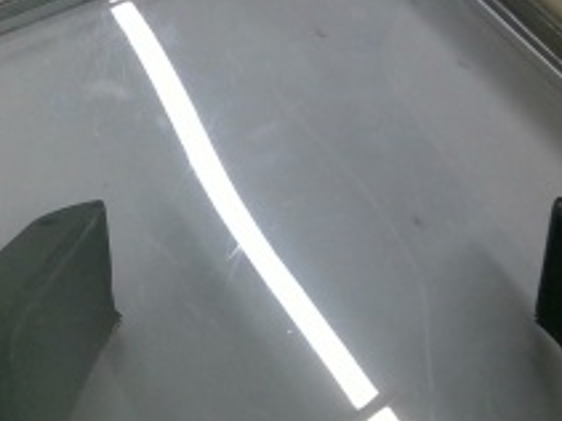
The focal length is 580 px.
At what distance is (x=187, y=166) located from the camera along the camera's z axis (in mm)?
122

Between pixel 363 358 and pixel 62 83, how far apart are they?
0.090 meters

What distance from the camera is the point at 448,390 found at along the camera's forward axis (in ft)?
0.332

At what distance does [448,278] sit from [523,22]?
0.234ft

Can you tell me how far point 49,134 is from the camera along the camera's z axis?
125mm

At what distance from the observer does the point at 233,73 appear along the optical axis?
13.4 centimetres

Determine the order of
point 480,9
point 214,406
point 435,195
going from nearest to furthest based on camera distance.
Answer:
point 214,406 < point 435,195 < point 480,9

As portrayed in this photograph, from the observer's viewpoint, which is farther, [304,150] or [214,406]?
[304,150]

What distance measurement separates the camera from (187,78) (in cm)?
13.3

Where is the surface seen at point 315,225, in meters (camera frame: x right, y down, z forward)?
(0.007, 0.003, 0.116)

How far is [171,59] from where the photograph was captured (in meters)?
0.135

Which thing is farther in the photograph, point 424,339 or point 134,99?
point 134,99

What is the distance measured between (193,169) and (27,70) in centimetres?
4.9

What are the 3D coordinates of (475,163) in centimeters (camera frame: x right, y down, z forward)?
(4.1, -1.0, 12.3)

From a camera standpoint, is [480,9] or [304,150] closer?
[304,150]

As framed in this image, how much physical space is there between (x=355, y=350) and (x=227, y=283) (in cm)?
2.7

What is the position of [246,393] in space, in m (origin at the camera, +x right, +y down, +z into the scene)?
(-0.006, 0.032, 0.100)

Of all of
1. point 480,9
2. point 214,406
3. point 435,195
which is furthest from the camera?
point 480,9

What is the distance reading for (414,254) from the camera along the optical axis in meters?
0.113

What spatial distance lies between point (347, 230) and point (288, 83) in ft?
0.128

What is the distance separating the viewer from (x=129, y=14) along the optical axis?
142mm

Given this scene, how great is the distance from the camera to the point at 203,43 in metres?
0.138

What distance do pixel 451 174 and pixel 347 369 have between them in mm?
47
